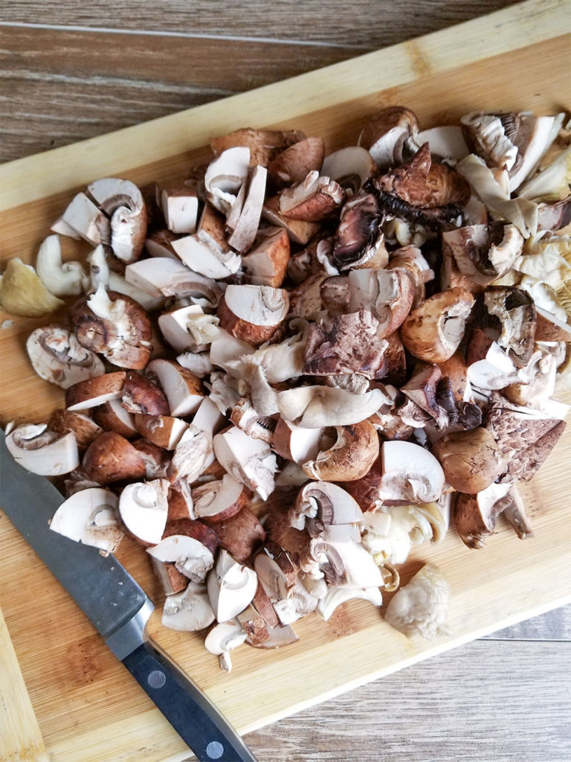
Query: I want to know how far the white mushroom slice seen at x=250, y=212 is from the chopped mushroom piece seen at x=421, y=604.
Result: 24.1 centimeters
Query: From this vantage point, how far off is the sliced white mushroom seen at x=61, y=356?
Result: 49.0 centimeters
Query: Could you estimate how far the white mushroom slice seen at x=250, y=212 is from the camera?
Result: 48.1 centimeters
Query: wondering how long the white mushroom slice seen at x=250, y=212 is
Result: 4.8 centimeters
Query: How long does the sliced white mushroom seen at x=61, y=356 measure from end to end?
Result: 4.6 centimeters
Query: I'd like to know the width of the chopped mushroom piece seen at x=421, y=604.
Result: 3.2 centimeters
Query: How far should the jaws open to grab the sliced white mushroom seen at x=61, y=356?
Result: 3.0 centimeters
